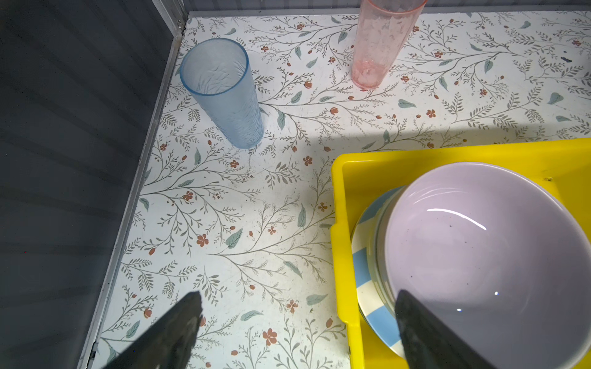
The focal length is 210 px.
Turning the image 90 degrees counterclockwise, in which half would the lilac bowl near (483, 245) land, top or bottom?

Top

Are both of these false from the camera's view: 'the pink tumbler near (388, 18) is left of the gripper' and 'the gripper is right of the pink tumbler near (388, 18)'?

Yes

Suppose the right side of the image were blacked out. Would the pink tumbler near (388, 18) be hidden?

Yes

